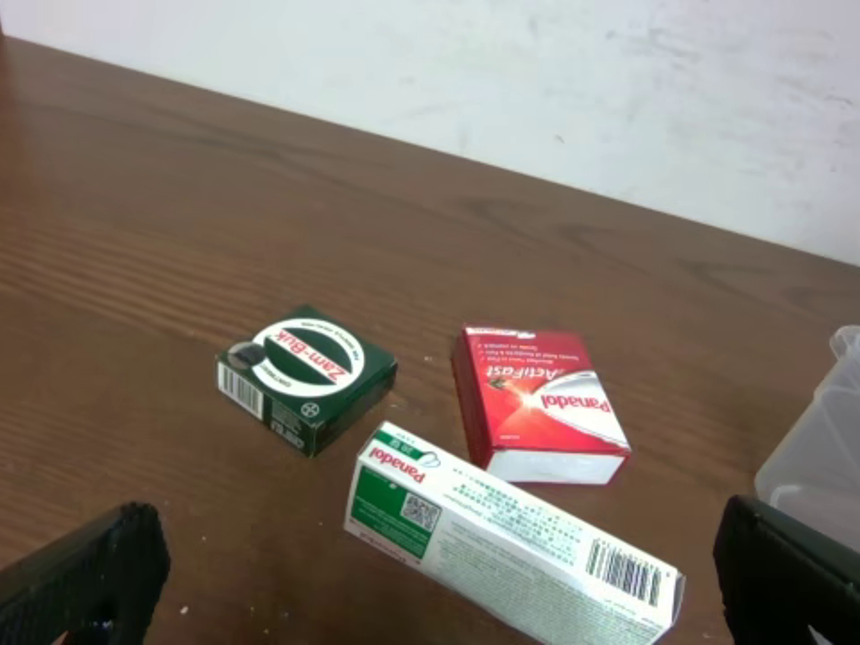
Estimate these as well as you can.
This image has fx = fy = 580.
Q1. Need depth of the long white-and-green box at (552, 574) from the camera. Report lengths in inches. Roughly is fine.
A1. Its depth is about 8 in.

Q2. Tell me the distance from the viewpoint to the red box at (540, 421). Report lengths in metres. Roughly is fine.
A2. Depth: 0.28 m.

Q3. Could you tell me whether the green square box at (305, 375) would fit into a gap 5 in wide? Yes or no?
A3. yes

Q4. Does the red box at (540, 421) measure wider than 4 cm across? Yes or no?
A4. yes

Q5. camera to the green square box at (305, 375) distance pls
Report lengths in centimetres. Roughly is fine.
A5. It's about 28 cm away.

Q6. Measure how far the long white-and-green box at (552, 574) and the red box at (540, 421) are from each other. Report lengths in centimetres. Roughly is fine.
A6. Straight line: 9 cm.

